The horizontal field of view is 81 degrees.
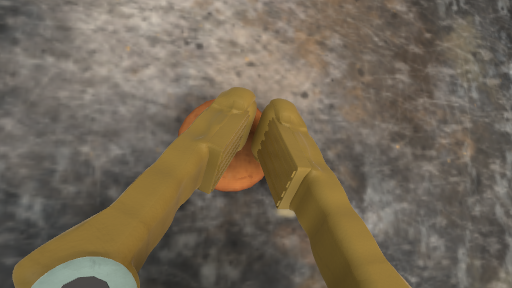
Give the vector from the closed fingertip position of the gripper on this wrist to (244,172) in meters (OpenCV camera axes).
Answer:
(-0.005, 0.024, 0.006)

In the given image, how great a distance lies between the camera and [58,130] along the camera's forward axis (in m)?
0.14

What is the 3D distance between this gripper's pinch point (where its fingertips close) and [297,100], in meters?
0.04

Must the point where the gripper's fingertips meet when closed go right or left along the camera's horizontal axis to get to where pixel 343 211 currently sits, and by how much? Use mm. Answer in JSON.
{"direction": "right", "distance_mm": 28}

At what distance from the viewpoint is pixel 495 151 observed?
7.42 inches

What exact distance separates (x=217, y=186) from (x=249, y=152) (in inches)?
0.86

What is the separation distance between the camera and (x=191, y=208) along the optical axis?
142 millimetres

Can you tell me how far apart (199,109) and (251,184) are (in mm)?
44

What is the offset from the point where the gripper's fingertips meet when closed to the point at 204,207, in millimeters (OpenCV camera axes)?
(-24, 41, 8)

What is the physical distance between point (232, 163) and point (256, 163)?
1.2 centimetres

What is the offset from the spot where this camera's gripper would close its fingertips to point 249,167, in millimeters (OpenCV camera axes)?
(-2, 22, 6)

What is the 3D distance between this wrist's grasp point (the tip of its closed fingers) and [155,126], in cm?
4.9

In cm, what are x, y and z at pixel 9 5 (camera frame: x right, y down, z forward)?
(-11.7, -6.6, 14.3)

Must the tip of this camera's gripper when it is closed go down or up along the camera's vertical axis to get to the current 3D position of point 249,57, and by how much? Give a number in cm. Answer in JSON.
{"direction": "up", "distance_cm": 3.7}

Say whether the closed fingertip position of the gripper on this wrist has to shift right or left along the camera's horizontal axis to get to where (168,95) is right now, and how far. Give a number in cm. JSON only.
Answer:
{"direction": "left", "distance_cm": 4.3}

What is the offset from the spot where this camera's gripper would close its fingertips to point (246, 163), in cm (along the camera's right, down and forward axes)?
(-0.4, 2.0, 0.6)

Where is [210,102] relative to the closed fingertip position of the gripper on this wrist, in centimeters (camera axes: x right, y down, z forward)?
(-2.1, -1.0, 1.2)

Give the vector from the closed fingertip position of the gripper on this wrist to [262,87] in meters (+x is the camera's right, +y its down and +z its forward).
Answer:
(0.004, -0.020, 0.027)

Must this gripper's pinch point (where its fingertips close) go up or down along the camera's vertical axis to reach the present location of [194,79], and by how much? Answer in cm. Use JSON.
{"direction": "up", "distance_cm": 2.3}

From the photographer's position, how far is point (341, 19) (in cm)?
18.3
